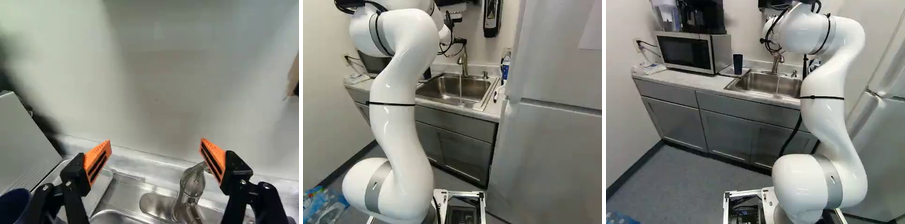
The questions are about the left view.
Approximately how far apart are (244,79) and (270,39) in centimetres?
6.3

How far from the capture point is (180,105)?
251 mm

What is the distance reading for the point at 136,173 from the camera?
1.332 feet

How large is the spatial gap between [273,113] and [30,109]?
0.754 m

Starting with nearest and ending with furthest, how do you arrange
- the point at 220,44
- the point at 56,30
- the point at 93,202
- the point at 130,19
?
the point at 220,44
the point at 130,19
the point at 56,30
the point at 93,202

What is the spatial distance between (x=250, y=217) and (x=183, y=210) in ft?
0.725

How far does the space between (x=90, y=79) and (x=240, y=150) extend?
1.370ft

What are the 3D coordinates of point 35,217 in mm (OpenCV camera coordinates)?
(-83, 77, 76)

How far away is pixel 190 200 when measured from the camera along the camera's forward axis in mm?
214

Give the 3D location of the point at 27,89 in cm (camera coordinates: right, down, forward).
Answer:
(-41.6, -7.9, 38.6)

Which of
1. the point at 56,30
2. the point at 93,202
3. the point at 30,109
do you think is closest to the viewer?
the point at 56,30

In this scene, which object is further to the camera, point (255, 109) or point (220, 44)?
point (255, 109)

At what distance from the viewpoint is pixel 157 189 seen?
0.360 metres

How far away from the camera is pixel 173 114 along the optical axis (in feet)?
0.883

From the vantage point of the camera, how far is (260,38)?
0.516 ft

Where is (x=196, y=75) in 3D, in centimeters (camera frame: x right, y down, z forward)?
(8.9, -7.0, 20.9)

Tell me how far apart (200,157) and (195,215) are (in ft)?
0.505

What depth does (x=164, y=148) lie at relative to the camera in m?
0.342

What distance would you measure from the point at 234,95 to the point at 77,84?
1.234 feet

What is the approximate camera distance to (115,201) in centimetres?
34.1

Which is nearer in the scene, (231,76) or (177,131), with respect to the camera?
(231,76)

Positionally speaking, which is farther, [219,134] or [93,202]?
[93,202]

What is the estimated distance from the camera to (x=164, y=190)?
354 mm
